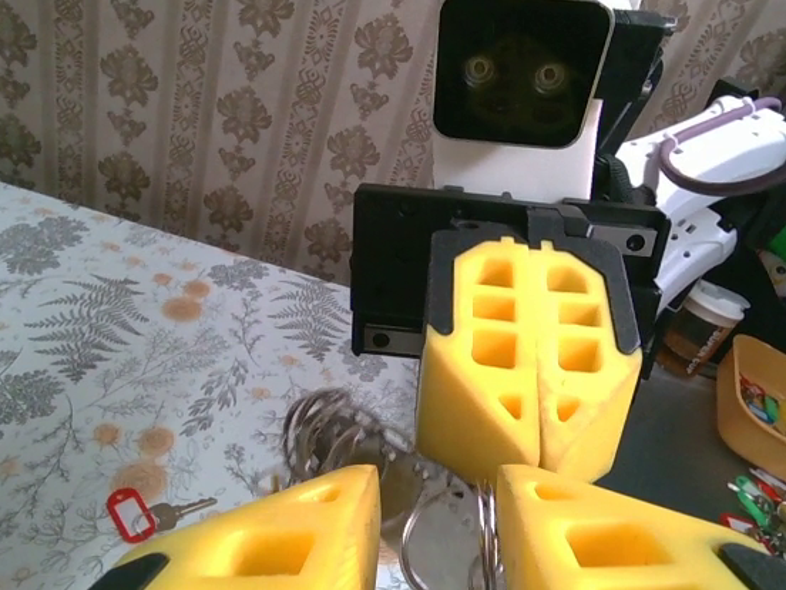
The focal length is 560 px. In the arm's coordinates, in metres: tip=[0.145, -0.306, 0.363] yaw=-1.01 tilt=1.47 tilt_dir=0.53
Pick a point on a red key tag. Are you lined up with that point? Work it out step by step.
Red key tag: at (131, 516)
Where the gripper would land, going straight down: below the image
Gap right in the image ≈ -0.132 m
Gap up in the image ≈ 0.196 m
Image right, in the arm's axes = (cos(yaw), sin(yaw)) = (cos(-1.01), sin(-1.01)) = (0.532, -0.847)
Image up, in the arm's axes = (-sin(yaw), cos(yaw)) = (0.847, 0.532)
Move = gap right × image right + gap up × image up = -0.132 × (0.532, -0.847) + 0.196 × (0.847, 0.532) = (0.096, 0.216) m
Target = tip + move = (0.145, -0.306) + (0.096, 0.216) = (0.241, -0.090) m
Distance to move = √(0.096² + 0.216²) = 0.236 m
Lined up (within 0.02 m)? 0.236 ≥ 0.02, so no
